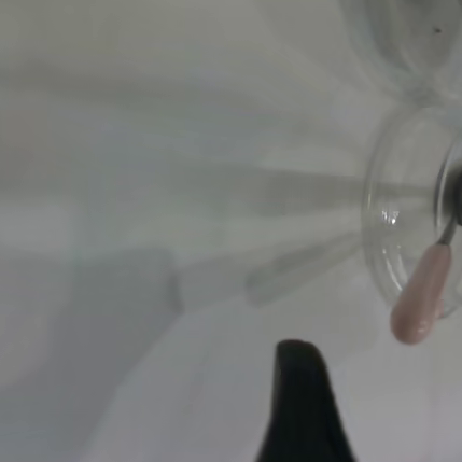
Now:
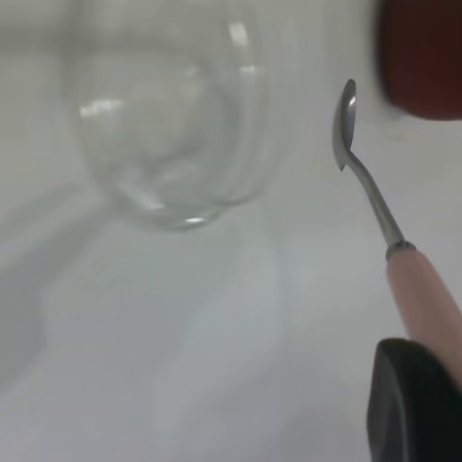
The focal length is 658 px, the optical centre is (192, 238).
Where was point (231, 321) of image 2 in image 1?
[436, 408]
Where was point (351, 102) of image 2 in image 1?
out of view
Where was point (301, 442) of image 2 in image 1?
out of view
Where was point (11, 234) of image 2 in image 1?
[311, 285]
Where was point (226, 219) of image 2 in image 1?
[448, 319]
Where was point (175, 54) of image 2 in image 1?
[436, 180]
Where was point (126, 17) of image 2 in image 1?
[410, 149]
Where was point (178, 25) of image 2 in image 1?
[442, 159]
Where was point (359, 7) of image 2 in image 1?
out of view
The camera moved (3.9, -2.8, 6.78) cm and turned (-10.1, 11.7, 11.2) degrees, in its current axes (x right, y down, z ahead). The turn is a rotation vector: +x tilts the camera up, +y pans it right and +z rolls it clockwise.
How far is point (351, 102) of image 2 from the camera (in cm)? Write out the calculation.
Same point in image 1: out of view, so can't triangulate
Depth by eye ≈ 33.0 cm
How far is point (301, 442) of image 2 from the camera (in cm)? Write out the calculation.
Same point in image 1: out of view, so can't triangulate
Depth by eye ≈ 32.2 cm
